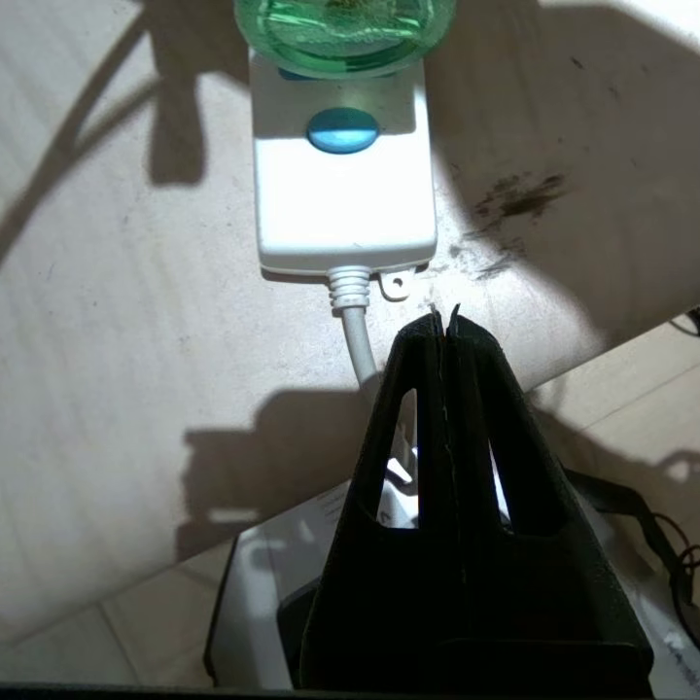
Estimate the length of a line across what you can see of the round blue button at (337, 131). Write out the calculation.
Physical size ≈ 2.2 cm
Edges: (305, 131), (379, 131)
Size in the image = 379 − 305 = 74 px
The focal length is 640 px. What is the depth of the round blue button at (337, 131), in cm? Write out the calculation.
Depth = focal length × physical size ÷ size in the image = 640 × 2.2 ÷ 74 = 19.0 cm
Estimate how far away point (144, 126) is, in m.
0.22
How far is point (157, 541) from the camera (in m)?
0.21
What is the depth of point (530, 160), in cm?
22.9
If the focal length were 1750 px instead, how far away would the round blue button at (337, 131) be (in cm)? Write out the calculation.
Depth = focal length × physical size ÷ size in the image = 1750 × 2.2 ÷ 74 = 52.0 cm
